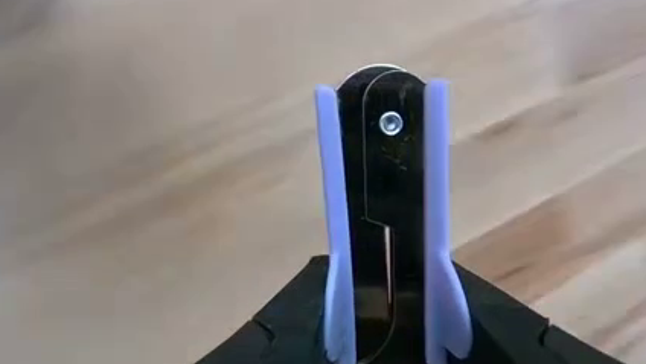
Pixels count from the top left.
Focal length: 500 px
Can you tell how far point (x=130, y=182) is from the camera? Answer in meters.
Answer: 0.168 meters
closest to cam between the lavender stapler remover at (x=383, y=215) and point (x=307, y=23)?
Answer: the lavender stapler remover at (x=383, y=215)
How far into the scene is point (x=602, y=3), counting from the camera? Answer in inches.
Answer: 9.2 inches
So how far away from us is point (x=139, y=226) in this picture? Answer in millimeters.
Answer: 170 millimeters
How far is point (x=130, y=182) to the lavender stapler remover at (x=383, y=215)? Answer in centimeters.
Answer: 10.5 centimeters
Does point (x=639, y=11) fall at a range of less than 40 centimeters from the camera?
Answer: yep
